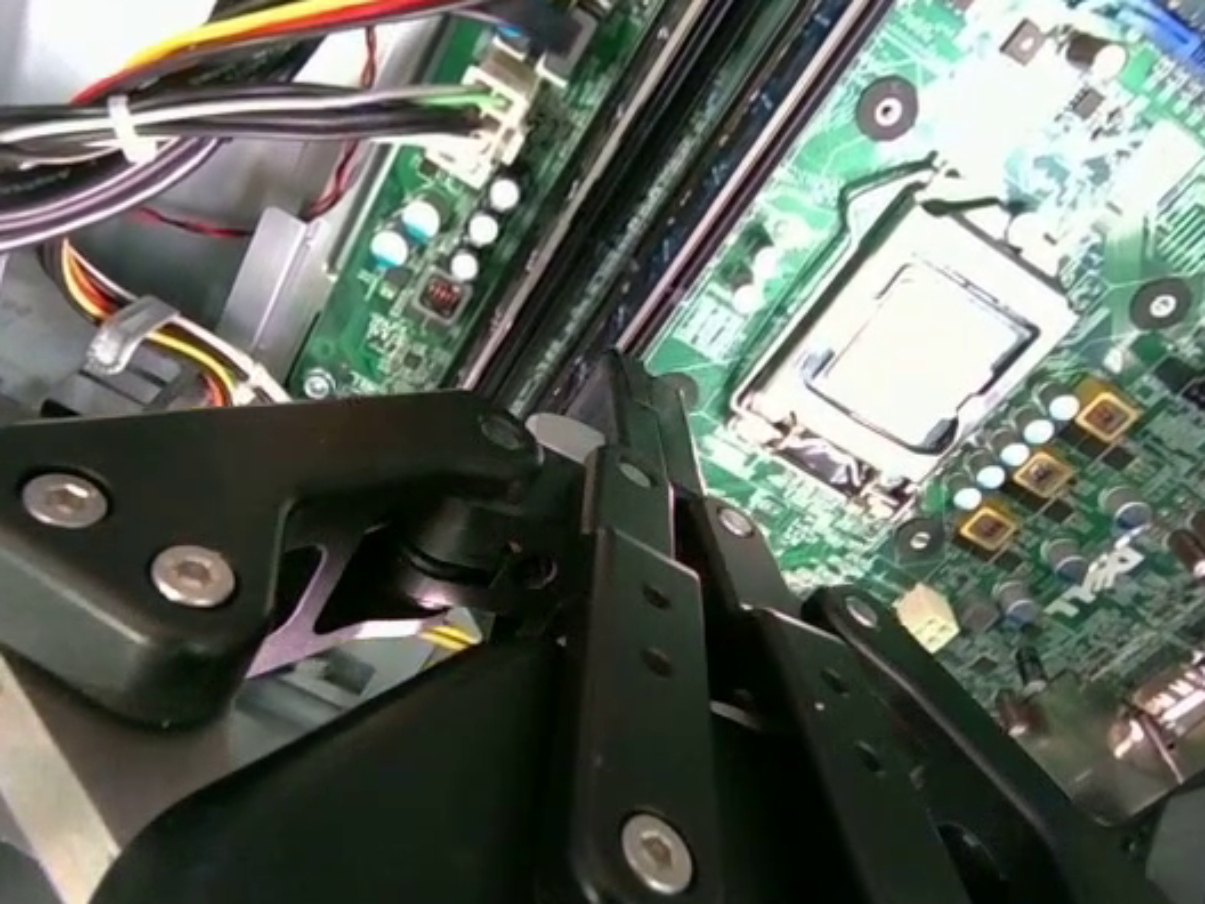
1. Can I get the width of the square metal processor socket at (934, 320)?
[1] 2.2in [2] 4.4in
1
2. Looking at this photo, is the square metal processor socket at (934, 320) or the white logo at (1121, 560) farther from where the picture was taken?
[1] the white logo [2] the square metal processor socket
1
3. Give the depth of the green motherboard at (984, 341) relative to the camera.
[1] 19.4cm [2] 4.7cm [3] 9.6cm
1
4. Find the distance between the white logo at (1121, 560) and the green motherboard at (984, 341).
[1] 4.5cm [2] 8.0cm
2
